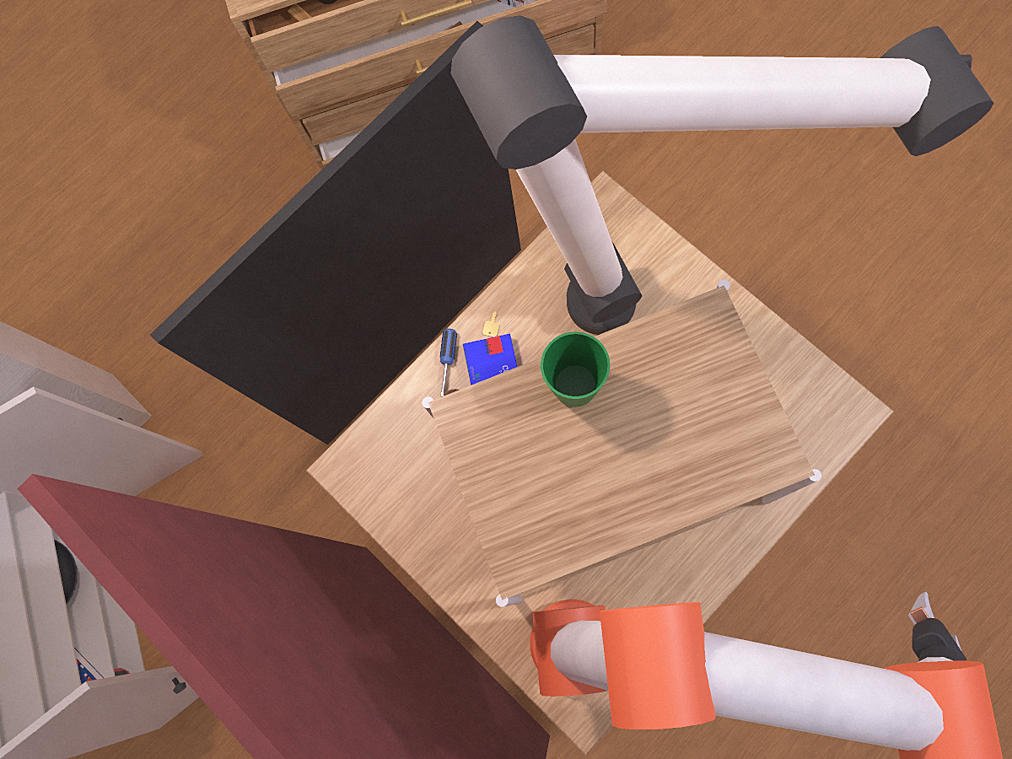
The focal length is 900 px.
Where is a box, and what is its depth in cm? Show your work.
Location: (489, 357)
Endpoints: (466, 364), (514, 354)
Size in pixels = √((514 - 466)² + (364 - 354)²) = 49 px
Real size ≈ 7.8 cm
Depth = focal length × real size / size in pixels = 900 × 7.8 / 49 = 143.3 cm
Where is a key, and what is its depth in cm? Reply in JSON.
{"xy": [491, 327], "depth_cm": 148.3}
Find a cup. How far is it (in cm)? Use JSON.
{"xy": [575, 368], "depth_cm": 115.5}
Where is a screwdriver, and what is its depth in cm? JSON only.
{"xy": [447, 352], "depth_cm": 145.9}
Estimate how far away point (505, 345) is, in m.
1.448
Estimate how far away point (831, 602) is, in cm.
215.3
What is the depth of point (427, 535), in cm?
141.6
